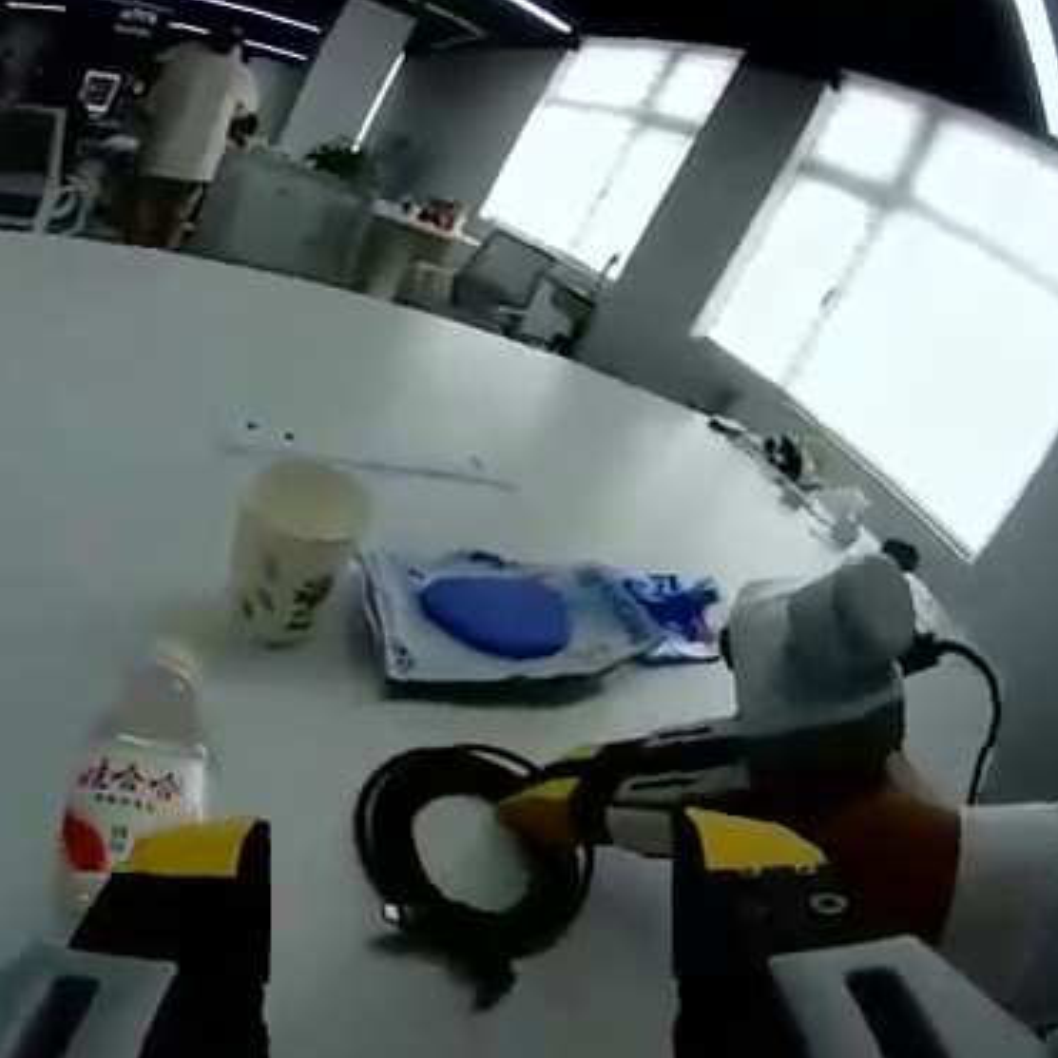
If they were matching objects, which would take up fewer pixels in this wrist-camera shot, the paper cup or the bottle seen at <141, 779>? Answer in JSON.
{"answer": "the paper cup"}
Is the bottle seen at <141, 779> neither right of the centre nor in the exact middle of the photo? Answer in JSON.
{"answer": "yes"}
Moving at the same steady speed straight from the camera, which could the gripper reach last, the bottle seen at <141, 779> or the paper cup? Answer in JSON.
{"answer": "the paper cup"}
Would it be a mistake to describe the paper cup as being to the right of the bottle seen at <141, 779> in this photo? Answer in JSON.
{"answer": "no"}
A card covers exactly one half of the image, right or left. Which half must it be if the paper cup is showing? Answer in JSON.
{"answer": "right"}
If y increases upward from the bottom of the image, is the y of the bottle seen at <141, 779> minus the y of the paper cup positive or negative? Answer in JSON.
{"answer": "negative"}
